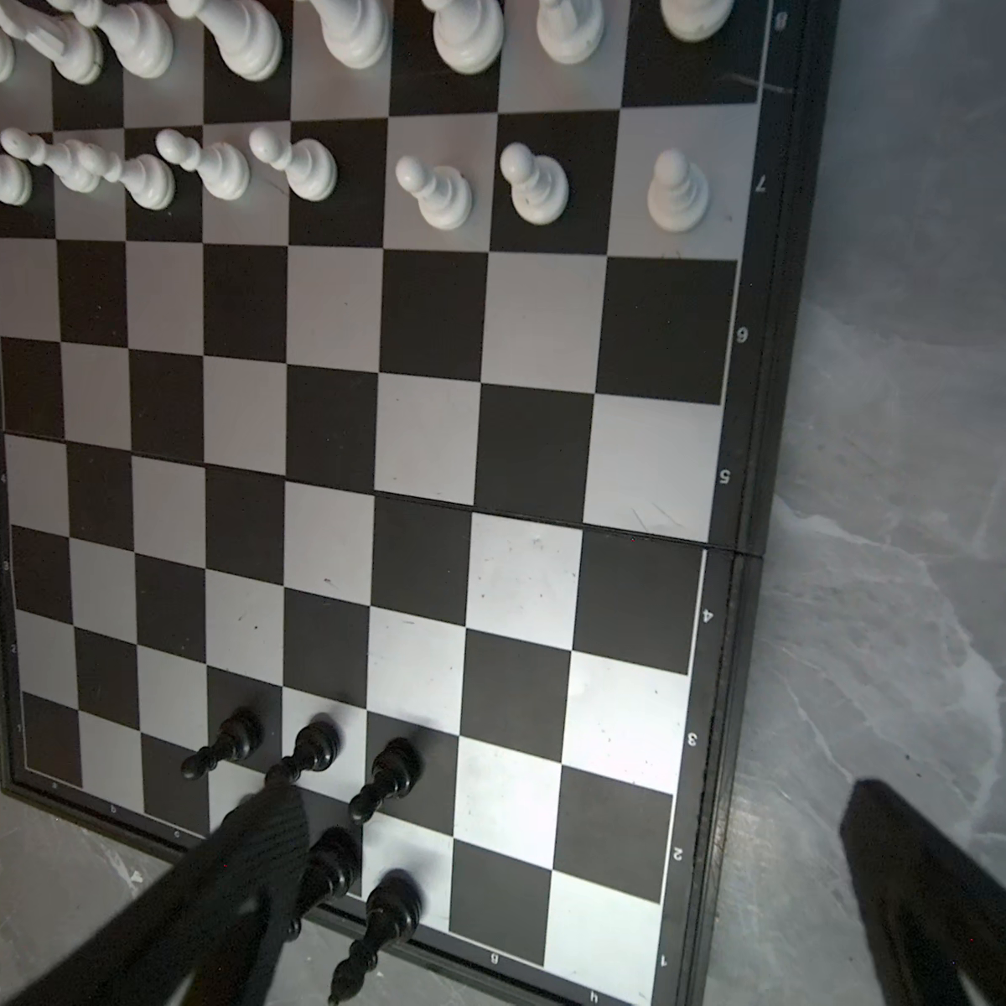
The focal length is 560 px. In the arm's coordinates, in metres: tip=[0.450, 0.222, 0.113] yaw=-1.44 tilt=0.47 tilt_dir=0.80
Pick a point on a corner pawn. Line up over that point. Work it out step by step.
Corner pawn: pixel (677, 194)
Spot straight below the gripper: (643, 641)
Offset right in the image ≈ 0.010 m
Offset up in the image ≈ 0.111 m
Image right, in the arm's axes = (cos(yaw), sin(yaw)) = (cos(-1.44), sin(-1.44)) = (0.130, -0.991)
Image up, in the arm's axes = (-sin(yaw), cos(yaw)) = (0.991, 0.130)
Move = offset right * image right + offset up * image up = 0.010 * (0.130, -0.991) + 0.111 * (0.991, 0.130) = (0.111, 0.005) m
Goal = tip + move = (0.450, 0.222) + (0.111, 0.005) = (0.561, 0.227) m
Length of the move = sqrt(0.111^2 + 0.005^2) = 0.111 m
Lined up to begin with (within 0.02 m)? 0.111 >= 0.02, so no
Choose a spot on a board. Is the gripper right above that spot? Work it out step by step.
Board: pixel (381, 463)
Spot straight below the gripper: (643, 641)
Offset right in the image ≈ -0.086 m
Offset up in the image ≈ 0.049 m
Image right, in the arm's axes = (cos(yaw), sin(yaw)) = (cos(-1.44), sin(-1.44)) = (0.130, -0.991)
Image up, in the arm's axes = (-sin(yaw), cos(yaw)) = (0.991, 0.130)
Move = offset right * image right + offset up * image up = -0.086 * (0.130, -0.991) + 0.049 * (0.991, 0.130) = (0.037, 0.092) m
Goal = tip + move = (0.450, 0.222) + (0.037, 0.092) = (0.487, 0.314) m
Length of the move = sqrt(0.037^2 + 0.092^2) = 0.099 m
Lined up (within 0.02 m)? 0.099 >= 0.02, so no
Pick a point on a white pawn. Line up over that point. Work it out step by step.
White pawn: pixel (443, 190)
Spot straight below the gripper: (643, 641)
Offset right in the image ≈ -0.056 m
Offset up in the image ≈ 0.120 m
Image right, in the arm's axes = (cos(yaw), sin(yaw)) = (cos(-1.44), sin(-1.44)) = (0.130, -0.991)
Image up, in the arm's axes = (-sin(yaw), cos(yaw)) = (0.991, 0.130)
Move = offset right * image right + offset up * image up = -0.056 * (0.130, -0.991) + 0.120 * (0.991, 0.130) = (0.112, 0.071) m
Goal = tip + move = (0.450, 0.222) + (0.112, 0.071) = (0.562, 0.293) m
Length of the move = sqrt(0.112^2 + 0.071^2) = 0.133 m
Lined up to begin with (within 0.02 m)? 0.133 >= 0.02, so no
